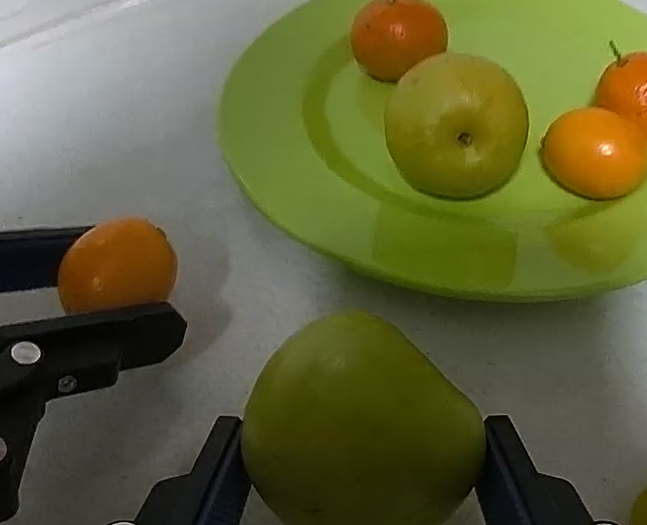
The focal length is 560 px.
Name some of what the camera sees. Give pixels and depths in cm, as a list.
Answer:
- large round light-green pear-like fruit (361,432): 9.4 cm

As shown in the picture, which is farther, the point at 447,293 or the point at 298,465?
the point at 447,293

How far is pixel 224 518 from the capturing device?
0.308ft

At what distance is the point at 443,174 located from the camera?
175 mm

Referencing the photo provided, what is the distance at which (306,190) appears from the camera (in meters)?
0.193

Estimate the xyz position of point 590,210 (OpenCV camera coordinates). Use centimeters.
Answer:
(9.2, -1.9, 17.8)

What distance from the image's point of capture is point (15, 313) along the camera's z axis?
0.653ft

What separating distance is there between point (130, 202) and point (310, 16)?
0.424 feet

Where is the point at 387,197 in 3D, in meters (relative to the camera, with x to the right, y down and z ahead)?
(0.022, -0.023, 0.196)

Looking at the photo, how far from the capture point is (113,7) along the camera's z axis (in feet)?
1.191

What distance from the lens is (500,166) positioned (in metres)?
0.173

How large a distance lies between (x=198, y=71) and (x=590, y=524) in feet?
0.904

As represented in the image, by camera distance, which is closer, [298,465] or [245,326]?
[298,465]

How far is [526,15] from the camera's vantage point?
261 millimetres

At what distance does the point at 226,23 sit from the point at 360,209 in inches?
7.60

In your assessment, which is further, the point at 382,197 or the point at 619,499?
the point at 382,197

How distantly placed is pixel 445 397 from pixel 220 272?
11.6cm

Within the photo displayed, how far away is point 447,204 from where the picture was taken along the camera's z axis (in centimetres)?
19.3
